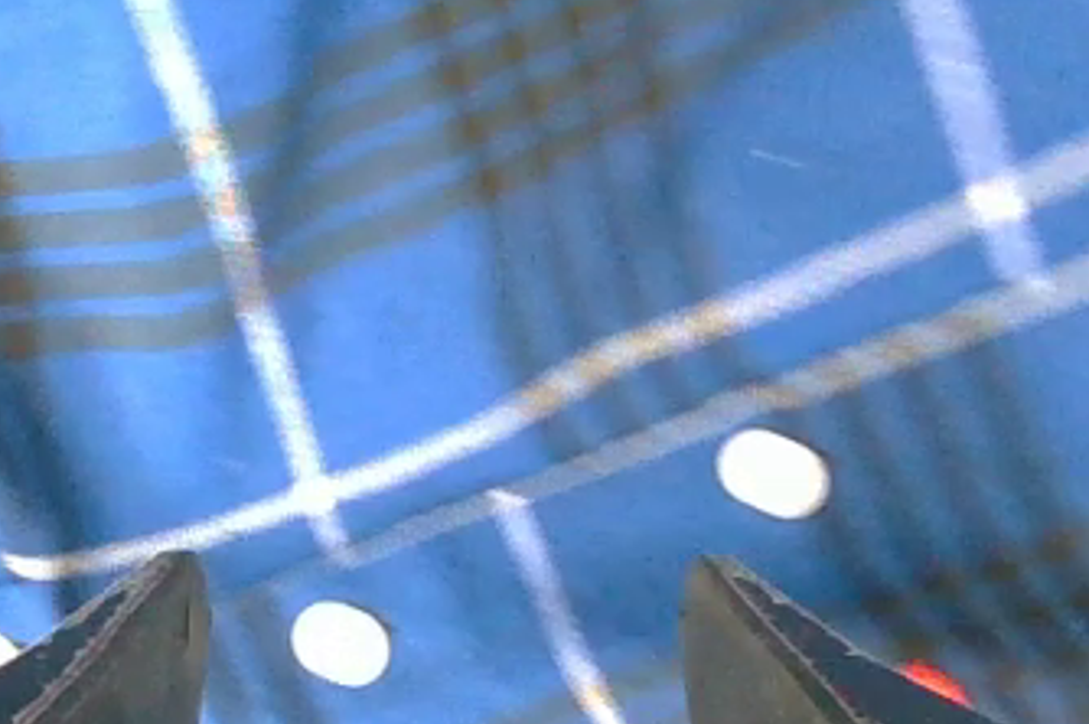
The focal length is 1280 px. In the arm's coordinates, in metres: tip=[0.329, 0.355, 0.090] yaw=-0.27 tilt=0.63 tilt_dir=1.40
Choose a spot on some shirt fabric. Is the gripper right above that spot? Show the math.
Shirt fabric: at (242, 102)
Going straight down, the gripper lands at: (476, 426)
Gap right in the picture: about -0.038 m
Gap up in the picture: about 0.054 m
Picture right, in the arm's axes = (cos(yaw), sin(yaw)) = (cos(-0.27), sin(-0.27)) = (0.964, -0.267)
Picture up, in the arm's axes = (-sin(yaw), cos(yaw)) = (0.267, 0.964)
Move = gap right * picture right + gap up * picture up = -0.038 * (0.964, -0.267) + 0.054 * (0.267, 0.964) = (-0.022, 0.062) m
Target = tip + move = (0.329, 0.355) + (-0.022, 0.062) = (0.307, 0.417) m
Distance to move = sqrt((-0.022)^2 + 0.062^2) = 0.066 m
Lined up (within 0.02 m)? 0.066 >= 0.02, so no
